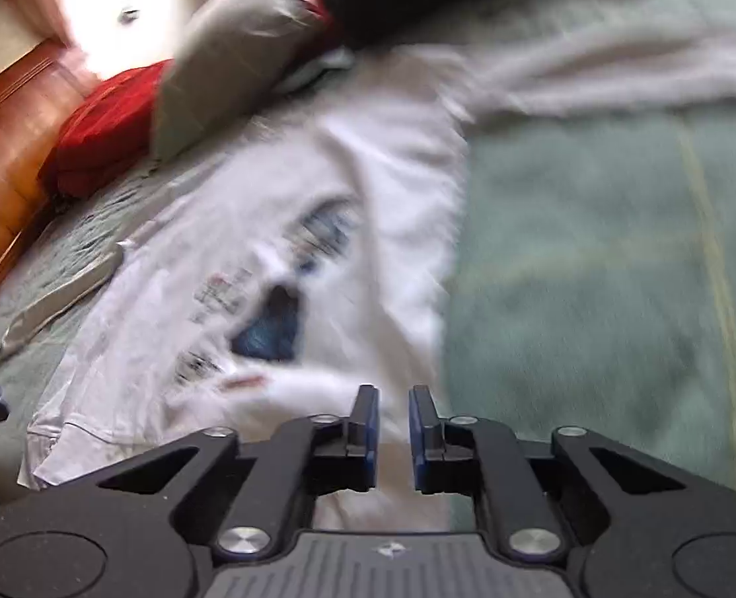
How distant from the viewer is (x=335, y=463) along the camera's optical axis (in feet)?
0.305

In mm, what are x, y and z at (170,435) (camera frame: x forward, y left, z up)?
(288, 126, -87)

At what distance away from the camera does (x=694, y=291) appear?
0.175 meters

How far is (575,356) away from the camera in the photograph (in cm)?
19.0

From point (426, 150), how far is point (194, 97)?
0.654m

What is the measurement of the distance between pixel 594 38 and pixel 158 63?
4.513 feet

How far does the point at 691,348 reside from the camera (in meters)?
0.162

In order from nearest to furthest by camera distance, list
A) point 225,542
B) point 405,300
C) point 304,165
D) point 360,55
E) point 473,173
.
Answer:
point 225,542 → point 405,300 → point 473,173 → point 304,165 → point 360,55

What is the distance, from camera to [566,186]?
0.256 meters

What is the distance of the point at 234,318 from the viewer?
0.334 meters

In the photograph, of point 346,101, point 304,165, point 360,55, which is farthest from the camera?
point 360,55

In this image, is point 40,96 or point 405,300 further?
point 40,96

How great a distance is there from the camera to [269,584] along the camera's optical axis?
0.171ft

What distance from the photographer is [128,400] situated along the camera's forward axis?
344 mm

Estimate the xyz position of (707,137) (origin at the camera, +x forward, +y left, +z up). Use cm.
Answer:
(22.0, -19.2, 9.1)

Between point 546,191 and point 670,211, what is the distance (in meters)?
0.075

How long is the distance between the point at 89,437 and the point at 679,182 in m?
0.446

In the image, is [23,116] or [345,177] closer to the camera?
[345,177]

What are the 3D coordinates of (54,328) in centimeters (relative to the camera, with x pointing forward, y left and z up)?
(57.9, 43.2, -4.3)

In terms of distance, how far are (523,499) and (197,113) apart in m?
0.906

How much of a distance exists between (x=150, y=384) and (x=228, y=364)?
0.281ft

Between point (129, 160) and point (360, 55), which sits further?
point (129, 160)

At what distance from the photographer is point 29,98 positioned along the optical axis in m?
1.359
